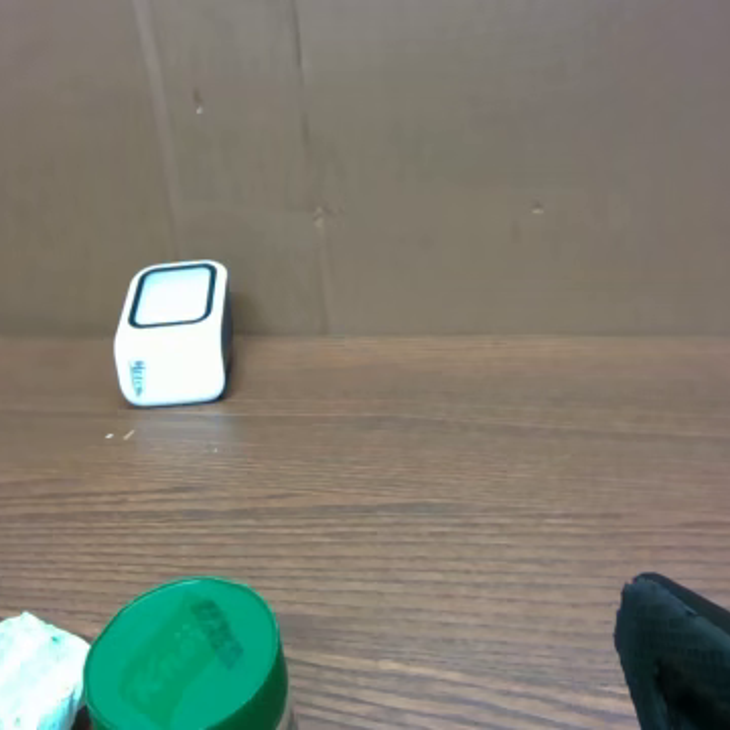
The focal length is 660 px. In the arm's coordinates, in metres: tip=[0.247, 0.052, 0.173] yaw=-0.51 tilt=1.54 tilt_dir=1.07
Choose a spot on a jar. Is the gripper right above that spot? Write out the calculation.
Jar: at (183, 672)
Where the gripper would land: below the picture
Gap right in the picture ≈ -0.051 m
Gap up in the picture ≈ 0.076 m
Picture right, in the arm's axes = (cos(yaw), sin(yaw)) = (cos(-0.51), sin(-0.51)) = (0.873, -0.488)
Picture up, in the arm's axes = (-sin(yaw), cos(yaw)) = (0.488, 0.873)
Move = gap right · picture right + gap up · picture up = -0.051 · (0.873, -0.488) + 0.076 · (0.488, 0.873) = (-0.007, 0.091) m
Target = tip + move = (0.247, 0.052) + (-0.007, 0.091) = (0.240, 0.143) m
Distance to move = √((-0.007)² + 0.091²) = 0.091 m
Lined up (within 0.02 m)? 0.091 ≥ 0.02, so no
